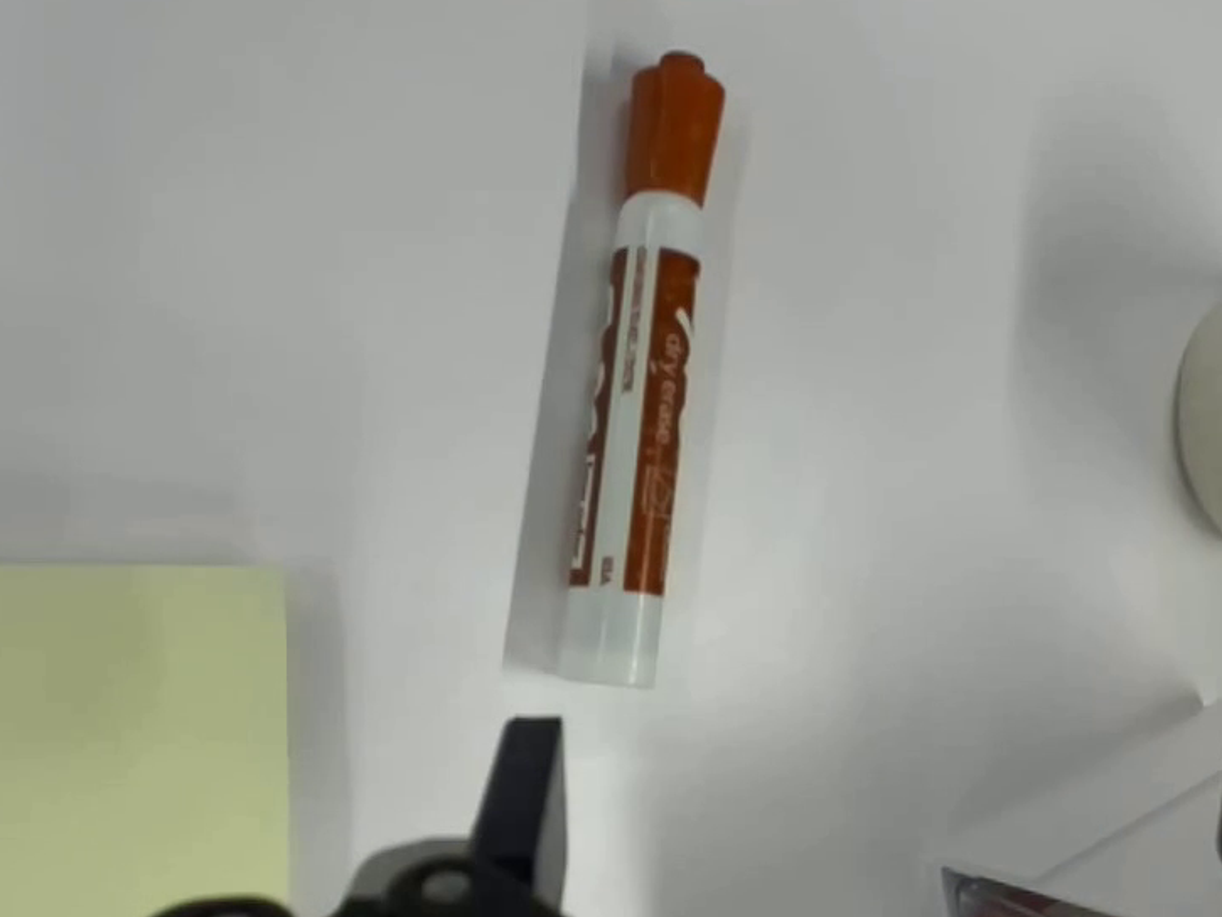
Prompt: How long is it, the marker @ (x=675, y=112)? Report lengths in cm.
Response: 11.7 cm

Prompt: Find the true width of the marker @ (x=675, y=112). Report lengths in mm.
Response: 16 mm

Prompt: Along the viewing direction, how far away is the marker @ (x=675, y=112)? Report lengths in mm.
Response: 228 mm

